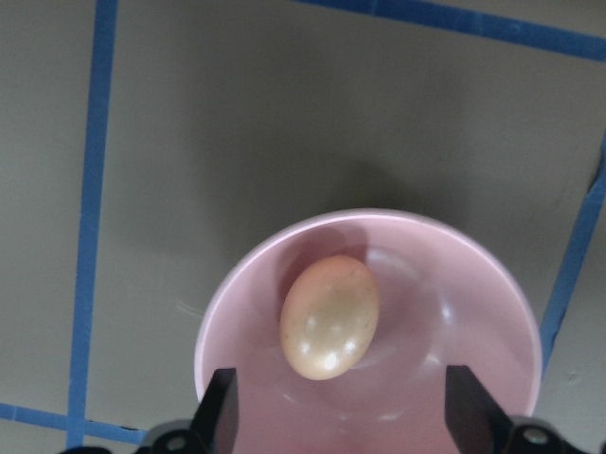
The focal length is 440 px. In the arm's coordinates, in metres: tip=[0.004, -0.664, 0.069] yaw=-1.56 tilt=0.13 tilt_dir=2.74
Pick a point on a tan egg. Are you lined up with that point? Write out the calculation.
Tan egg: pixel (329, 318)
Spot straight below the gripper: (338, 348)
Error right in the image ≈ -0.003 m
Error up in the image ≈ 0.012 m
Image right, in the arm's axes = (cos(yaw), sin(yaw)) = (cos(-1.56), sin(-1.56)) = (0.011, -1.000)
Image up, in the arm's axes = (-sin(yaw), cos(yaw)) = (1.000, 0.011)
Move = error right * image right + error up * image up = -0.003 * (0.011, -1.000) + 0.012 * (1.000, 0.011) = (0.012, 0.003) m
Target = tip + move = (0.004, -0.664) + (0.012, 0.003) = (0.016, -0.661) m
Distance to move = sqrt(0.012^2 + 0.003^2) = 0.012 m
Lined up (within 0.02 m)? 0.012 < 0.02, so yes
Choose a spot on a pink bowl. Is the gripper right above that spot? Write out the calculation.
Pink bowl: pixel (473, 304)
Spot straight below the gripper: (338, 348)
Error right in the image ≈ 0.059 m
Error up in the image ≈ 0.017 m
Image right, in the arm's axes = (cos(yaw), sin(yaw)) = (cos(-1.56), sin(-1.56)) = (0.011, -1.000)
Image up, in the arm's axes = (-sin(yaw), cos(yaw)) = (1.000, 0.011)
Move = error right * image right + error up * image up = 0.059 * (0.011, -1.000) + 0.017 * (1.000, 0.011) = (0.018, -0.059) m
Target = tip + move = (0.004, -0.664) + (0.018, -0.059) = (0.022, -0.723) m
Distance to move = sqrt(0.018^2 + (-0.059)^2) = 0.062 m
Lined up (within 0.02 m)? 0.062 >= 0.02, so no
